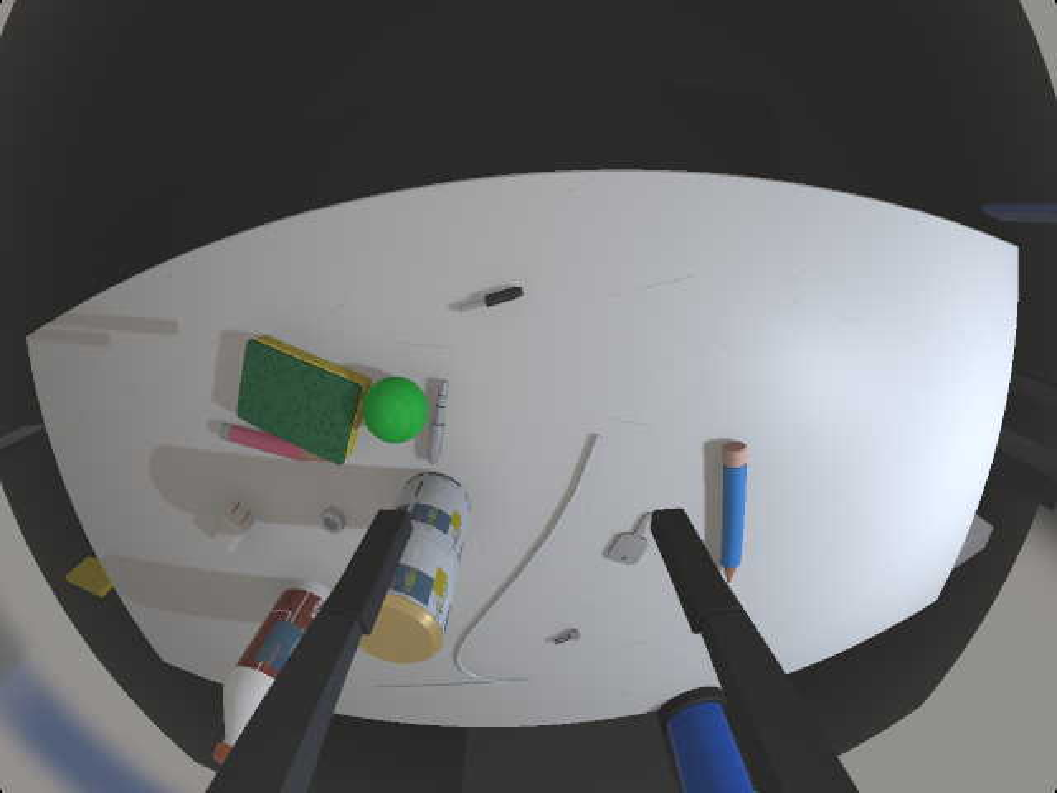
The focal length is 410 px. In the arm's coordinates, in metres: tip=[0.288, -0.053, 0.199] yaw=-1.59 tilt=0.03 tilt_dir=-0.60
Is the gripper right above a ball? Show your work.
Ball: pixel (395, 410)
Spot straight below the gripper: (526, 380)
Gap right in the image ≈ -0.077 m
Gap up in the image ≈ -0.006 m
Image right, in the arm's axes = (cos(yaw), sin(yaw)) = (cos(-1.59), sin(-1.59)) = (-0.019, -1.000)
Image up, in the arm's axes = (-sin(yaw), cos(yaw)) = (1.000, -0.019)
Move = gap right × image right + gap up × image up = -0.077 × (-0.019, -1.000) + (-0.006) × (1.000, -0.019) = (-0.005, 0.077) m
Goal = tip + move = (0.288, -0.053) + (-0.005, 0.077) = (0.283, 0.024) m
Length of the move = √((-0.005)² + 0.077²) = 0.077 m
Lined up (within 0.02 m)? 0.077 ≥ 0.02, so no
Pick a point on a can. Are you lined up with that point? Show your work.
Can: pixel (421, 572)
Spot straight below the gripper: (526, 380)
Gap right in the image ≈ -0.053 m
Gap up in the image ≈ -0.070 m
Image right, in the arm's axes = (cos(yaw), sin(yaw)) = (cos(-1.59), sin(-1.59)) = (-0.019, -1.000)
Image up, in the arm's axes = (-sin(yaw), cos(yaw)) = (1.000, -0.019)
Move = gap right × image right + gap up × image up = -0.053 × (-0.019, -1.000) + (-0.070) × (1.000, -0.019) = (-0.069, 0.054) m
Goal = tip + move = (0.288, -0.053) + (-0.069, 0.054) = (0.219, 0.001) m
Length of the move = √((-0.069)² + 0.054²) = 0.088 m
Lined up (within 0.02 m)? 0.088 ≥ 0.02, so no
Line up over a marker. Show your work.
Marker: pixel (265, 443)
Spot straight below the gripper: (526, 380)
Gap right in the image ≈ -0.199 m
Gap up in the image ≈ -0.043 m
Image right, in the arm's axes = (cos(yaw), sin(yaw)) = (cos(-1.59), sin(-1.59)) = (-0.019, -1.000)
Image up, in the arm's axes = (-sin(yaw), cos(yaw)) = (1.000, -0.019)
Move = gap right × image right + gap up × image up = -0.199 × (-0.019, -1.000) + (-0.043) × (1.000, -0.019) = (-0.039, 0.200) m
Goal = tip + move = (0.288, -0.053) + (-0.039, 0.200) = (0.249, 0.147) m
Length of the move = √((-0.039)² + 0.200²) = 0.204 m
Lined up before moving (within 0.02 m)? 0.204 ≥ 0.02, so no
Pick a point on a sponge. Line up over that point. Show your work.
Sponge: pixel (301, 398)
Spot straight below the gripper: (526, 380)
Gap right in the image ≈ -0.151 m
Gap up in the image ≈ -0.004 m
Image right, in the arm's axes = (cos(yaw), sin(yaw)) = (cos(-1.59), sin(-1.59)) = (-0.019, -1.000)
Image up, in the arm's axes = (-sin(yaw), cos(yaw)) = (1.000, -0.019)
Move = gap right × image right + gap up × image up = -0.151 × (-0.019, -1.000) + (-0.004) × (1.000, -0.019) = (-0.001, 0.151) m
Goal = tip + move = (0.288, -0.053) + (-0.001, 0.151) = (0.287, 0.098) m
Length of the move = √((-0.001)² + 0.151²) = 0.151 m
Lined up before moving (within 0.02 m)? 0.151 ≥ 0.02, so no
